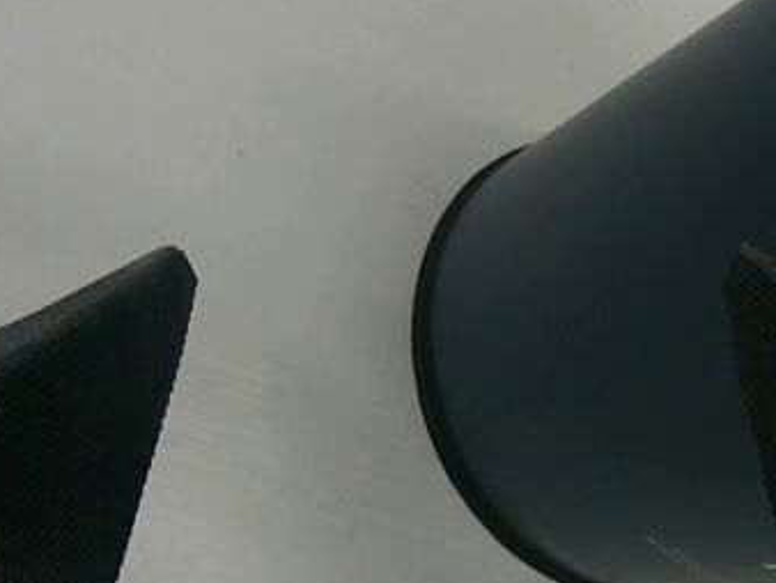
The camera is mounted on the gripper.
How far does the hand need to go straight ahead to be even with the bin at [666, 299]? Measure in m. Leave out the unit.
0.07
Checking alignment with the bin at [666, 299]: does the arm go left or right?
right
